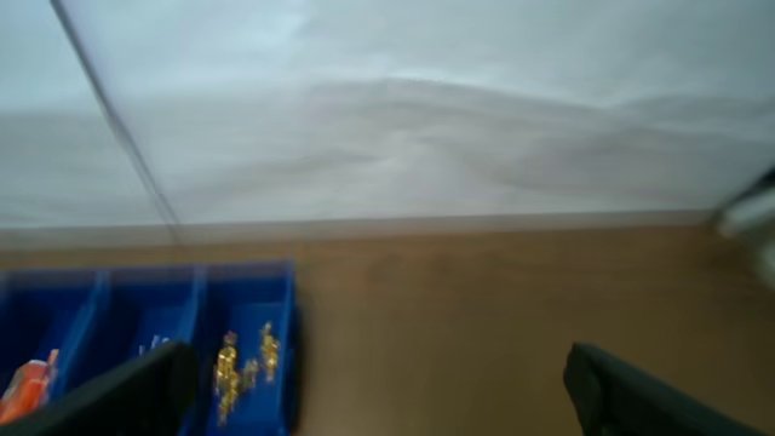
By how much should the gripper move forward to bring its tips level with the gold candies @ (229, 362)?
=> approximately 22.3 cm
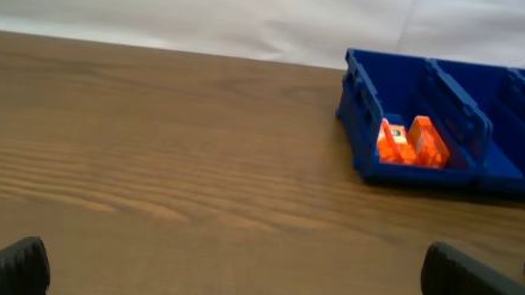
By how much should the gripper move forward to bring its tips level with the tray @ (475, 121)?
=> approximately 25.6 cm
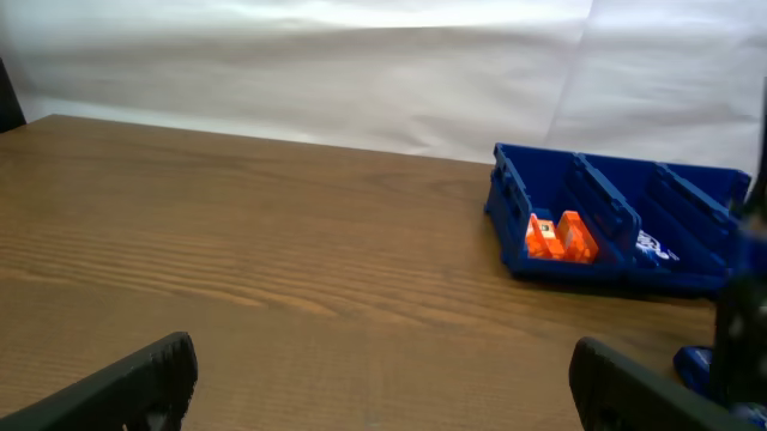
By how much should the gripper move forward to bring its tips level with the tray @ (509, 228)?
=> approximately 27.6 cm
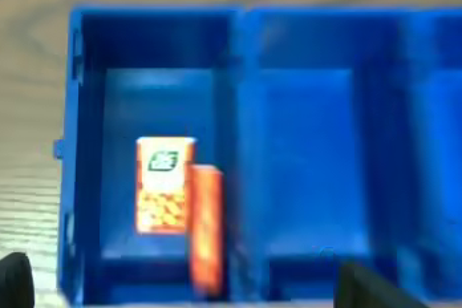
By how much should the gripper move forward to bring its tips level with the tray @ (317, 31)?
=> approximately 18.8 cm
